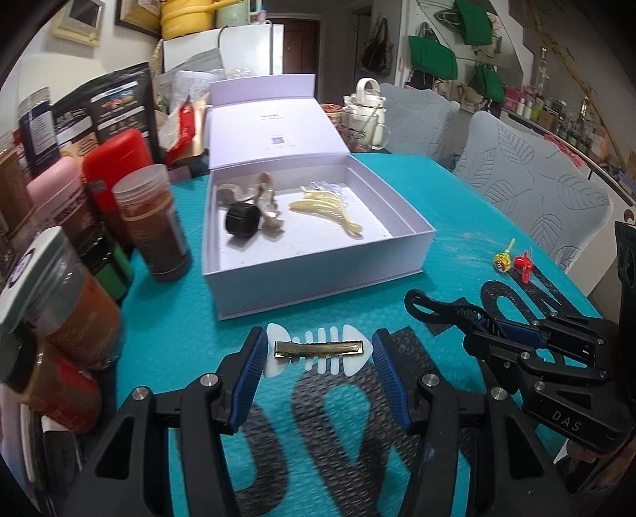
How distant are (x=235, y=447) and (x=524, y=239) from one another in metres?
0.514

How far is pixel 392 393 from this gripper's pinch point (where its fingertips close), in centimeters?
5.9

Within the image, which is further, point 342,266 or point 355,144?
point 355,144

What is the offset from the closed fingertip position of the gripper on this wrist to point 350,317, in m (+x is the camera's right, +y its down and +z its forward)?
(0.031, 0.010, 0.088)

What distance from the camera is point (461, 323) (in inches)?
5.64

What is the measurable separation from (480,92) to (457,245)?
2427 mm

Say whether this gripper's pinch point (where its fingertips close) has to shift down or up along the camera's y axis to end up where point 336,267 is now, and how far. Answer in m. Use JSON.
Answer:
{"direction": "up", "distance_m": 0.036}

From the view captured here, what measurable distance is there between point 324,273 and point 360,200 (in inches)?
7.69

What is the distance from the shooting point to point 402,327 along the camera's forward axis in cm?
21.2

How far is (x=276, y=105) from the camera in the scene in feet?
1.338

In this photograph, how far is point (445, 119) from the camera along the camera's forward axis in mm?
593

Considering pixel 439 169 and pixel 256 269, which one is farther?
pixel 439 169

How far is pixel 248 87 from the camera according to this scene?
1.273ft

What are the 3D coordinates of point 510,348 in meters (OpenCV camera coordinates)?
(0.120, 0.049, 0.110)

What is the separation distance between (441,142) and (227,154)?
675mm

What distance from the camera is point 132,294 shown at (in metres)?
0.222

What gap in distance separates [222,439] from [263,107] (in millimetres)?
518

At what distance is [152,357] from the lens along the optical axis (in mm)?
176

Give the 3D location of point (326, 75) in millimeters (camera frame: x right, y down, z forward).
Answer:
(137, -2836, 2752)

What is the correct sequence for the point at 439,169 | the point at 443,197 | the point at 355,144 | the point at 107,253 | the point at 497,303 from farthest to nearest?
1. the point at 355,144
2. the point at 439,169
3. the point at 443,197
4. the point at 497,303
5. the point at 107,253

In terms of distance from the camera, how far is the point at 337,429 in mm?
149

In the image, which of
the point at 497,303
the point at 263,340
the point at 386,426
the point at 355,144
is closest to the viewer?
the point at 263,340

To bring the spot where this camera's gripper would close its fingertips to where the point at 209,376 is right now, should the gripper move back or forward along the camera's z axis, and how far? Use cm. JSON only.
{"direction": "back", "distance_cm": 5.4}

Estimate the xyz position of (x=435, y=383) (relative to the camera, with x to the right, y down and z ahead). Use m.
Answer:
(0.042, 0.040, 0.072)

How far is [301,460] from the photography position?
0.131m

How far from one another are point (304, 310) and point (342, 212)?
138mm

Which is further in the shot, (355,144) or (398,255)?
(355,144)
